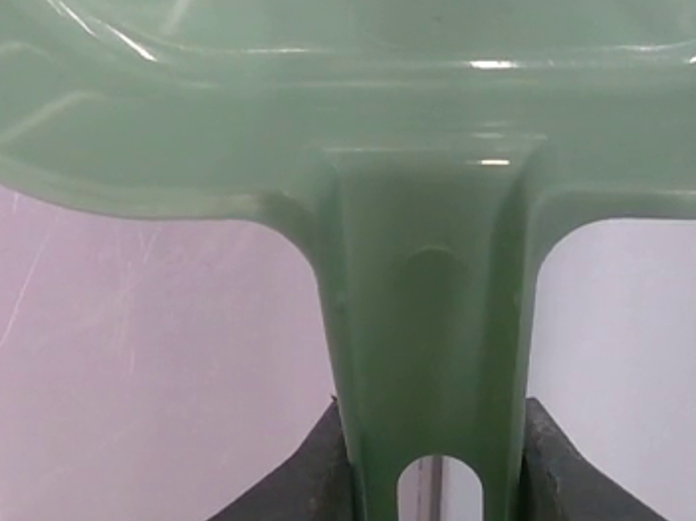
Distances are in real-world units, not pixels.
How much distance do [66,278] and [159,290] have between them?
0.050 m

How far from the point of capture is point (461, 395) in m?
0.097

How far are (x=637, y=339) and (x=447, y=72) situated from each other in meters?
0.363

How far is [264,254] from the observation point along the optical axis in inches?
18.44

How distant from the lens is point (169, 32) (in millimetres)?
112

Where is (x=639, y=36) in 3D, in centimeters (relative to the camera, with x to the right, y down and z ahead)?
(3.9, -3.0, 10.1)

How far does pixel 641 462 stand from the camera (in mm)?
411

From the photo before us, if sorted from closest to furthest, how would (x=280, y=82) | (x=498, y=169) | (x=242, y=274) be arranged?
(x=498, y=169)
(x=280, y=82)
(x=242, y=274)

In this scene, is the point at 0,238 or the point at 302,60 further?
the point at 0,238

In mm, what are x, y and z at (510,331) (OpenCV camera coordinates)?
(20, 9, 93)

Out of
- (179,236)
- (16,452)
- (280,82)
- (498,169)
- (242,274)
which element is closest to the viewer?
(498,169)

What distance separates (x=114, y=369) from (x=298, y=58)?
0.307m

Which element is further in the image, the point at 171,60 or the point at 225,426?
the point at 225,426

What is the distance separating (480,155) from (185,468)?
0.361m

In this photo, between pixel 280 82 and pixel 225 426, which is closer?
pixel 280 82

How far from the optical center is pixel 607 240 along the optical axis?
453 millimetres

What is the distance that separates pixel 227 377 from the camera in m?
0.440

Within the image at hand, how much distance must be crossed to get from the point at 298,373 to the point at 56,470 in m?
0.158

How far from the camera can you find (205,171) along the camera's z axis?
0.094m

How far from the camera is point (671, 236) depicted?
0.429 meters

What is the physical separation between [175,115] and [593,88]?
54 mm

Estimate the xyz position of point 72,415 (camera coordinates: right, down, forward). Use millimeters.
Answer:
(-124, 71, 370)

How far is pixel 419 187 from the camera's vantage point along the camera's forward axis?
0.090 meters
